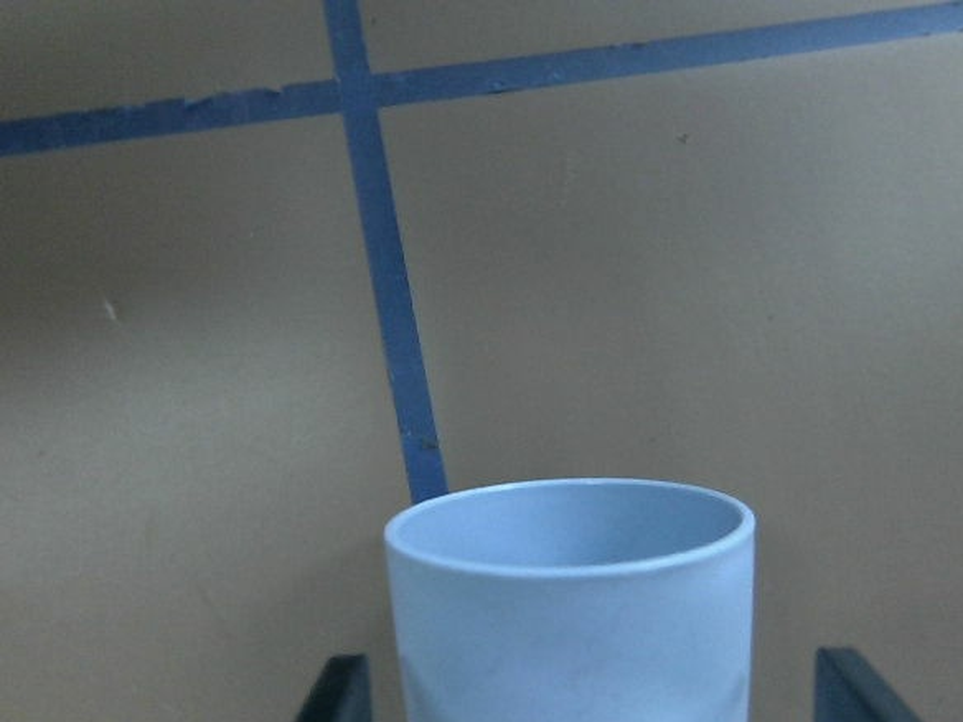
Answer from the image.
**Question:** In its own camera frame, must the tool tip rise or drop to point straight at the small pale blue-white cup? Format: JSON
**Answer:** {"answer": "up"}

